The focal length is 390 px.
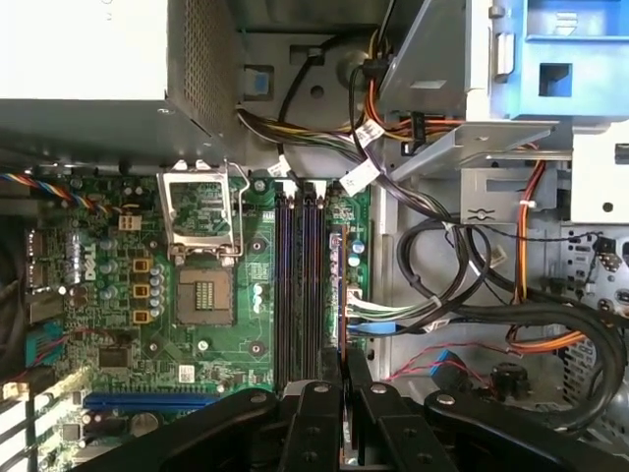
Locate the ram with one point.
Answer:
(341,285)

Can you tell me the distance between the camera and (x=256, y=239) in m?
0.282

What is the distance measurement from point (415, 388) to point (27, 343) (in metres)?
0.264

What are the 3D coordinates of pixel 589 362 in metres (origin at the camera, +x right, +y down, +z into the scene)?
(0.192, 0.086, 0.270)

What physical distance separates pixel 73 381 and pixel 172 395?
7.5cm

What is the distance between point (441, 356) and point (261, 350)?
0.127 m

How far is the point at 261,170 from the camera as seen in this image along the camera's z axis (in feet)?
0.950

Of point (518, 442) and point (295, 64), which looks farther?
point (295, 64)

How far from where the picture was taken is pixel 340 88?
0.947ft

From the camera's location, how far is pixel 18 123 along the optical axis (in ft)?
0.563

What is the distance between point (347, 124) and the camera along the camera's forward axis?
0.289 meters

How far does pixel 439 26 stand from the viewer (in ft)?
0.517

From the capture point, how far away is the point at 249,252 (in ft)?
0.925

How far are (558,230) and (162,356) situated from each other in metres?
0.312

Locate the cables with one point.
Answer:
(463, 311)

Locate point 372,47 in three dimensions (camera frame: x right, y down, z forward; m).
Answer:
(0.037, -0.124, 0.249)

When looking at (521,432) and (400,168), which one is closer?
(521,432)

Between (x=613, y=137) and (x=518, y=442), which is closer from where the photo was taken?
(x=518, y=442)

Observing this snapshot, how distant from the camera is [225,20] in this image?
22.8 centimetres

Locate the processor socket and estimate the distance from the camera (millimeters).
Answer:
(204, 296), 282 millimeters
